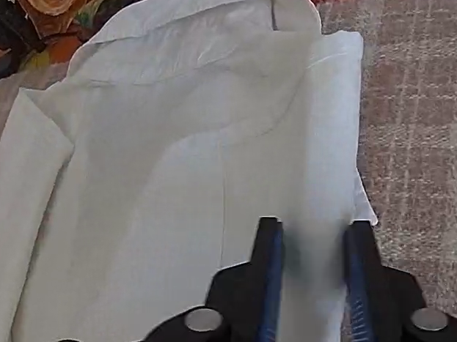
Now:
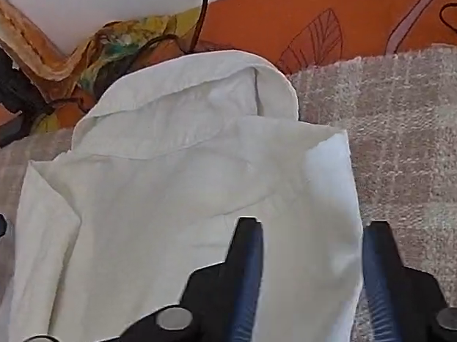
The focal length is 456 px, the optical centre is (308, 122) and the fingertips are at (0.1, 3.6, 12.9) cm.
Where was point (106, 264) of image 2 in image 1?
[101, 188]
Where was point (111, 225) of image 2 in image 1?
[109, 149]
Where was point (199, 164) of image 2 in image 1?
[211, 83]
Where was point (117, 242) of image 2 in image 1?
[114, 165]
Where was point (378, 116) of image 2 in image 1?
[400, 44]
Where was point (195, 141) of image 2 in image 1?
[208, 61]
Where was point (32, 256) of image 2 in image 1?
[16, 187]
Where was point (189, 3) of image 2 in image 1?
out of view
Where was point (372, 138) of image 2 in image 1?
[394, 64]
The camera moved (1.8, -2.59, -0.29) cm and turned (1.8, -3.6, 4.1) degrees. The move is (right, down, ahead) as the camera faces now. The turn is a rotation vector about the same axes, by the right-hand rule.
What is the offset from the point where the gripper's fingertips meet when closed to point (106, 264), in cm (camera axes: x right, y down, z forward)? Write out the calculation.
Match in image 1: (101, 188)
Lens distortion: too large to triangulate
Estimated depth ≈ 19.3 cm
Right of the camera ≈ -9.5 cm
Down from the camera ≈ 6.7 cm
From the fingertips = (right, down, depth) − fingertips = (-9.5, 6.7, 19.3) − (0.1, 3.6, 12.9) = (-9.6, 3.1, 6.4) cm
Between the fingers? no
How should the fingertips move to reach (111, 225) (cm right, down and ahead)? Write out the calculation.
Match in image 1: (109, 149)
Lens distortion: too large to triangulate
Estimated depth ≈ 20.4 cm
Right of the camera ≈ -9.6 cm
Down from the camera ≈ 5.0 cm
From the fingertips = (right, down, depth) − fingertips = (-9.6, 5.0, 20.4) − (0.1, 3.6, 12.9) = (-9.7, 1.4, 7.5) cm
Between the fingers? no
